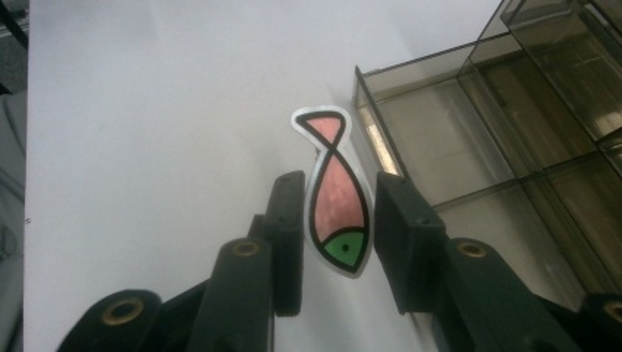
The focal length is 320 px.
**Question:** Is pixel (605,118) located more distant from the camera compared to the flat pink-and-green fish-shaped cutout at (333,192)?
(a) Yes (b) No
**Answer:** a

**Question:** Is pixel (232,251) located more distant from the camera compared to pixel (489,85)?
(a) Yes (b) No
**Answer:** b

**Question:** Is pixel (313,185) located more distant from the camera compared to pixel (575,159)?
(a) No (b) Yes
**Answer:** a

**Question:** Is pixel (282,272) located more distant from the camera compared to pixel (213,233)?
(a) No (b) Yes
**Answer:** a

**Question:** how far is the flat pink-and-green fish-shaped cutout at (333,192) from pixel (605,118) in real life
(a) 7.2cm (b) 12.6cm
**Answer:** b

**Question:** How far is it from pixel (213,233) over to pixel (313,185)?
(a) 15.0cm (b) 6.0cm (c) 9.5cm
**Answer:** c

